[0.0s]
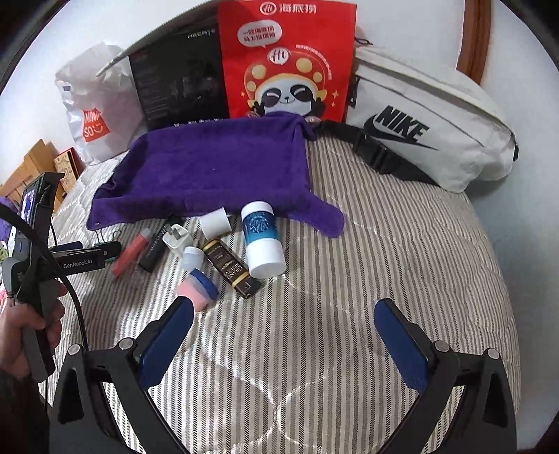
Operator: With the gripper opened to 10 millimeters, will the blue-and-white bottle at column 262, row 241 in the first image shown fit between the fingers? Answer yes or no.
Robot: No.
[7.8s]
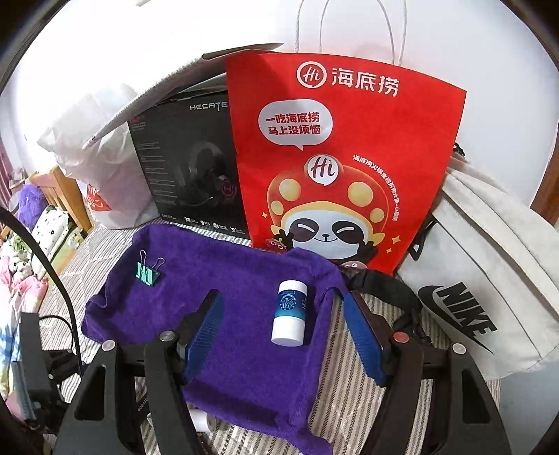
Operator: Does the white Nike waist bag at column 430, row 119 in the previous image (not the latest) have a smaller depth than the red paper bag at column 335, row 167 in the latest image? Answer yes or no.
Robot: No.
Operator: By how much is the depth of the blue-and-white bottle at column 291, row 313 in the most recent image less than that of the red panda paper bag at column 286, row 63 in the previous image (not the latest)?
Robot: 52 millimeters.
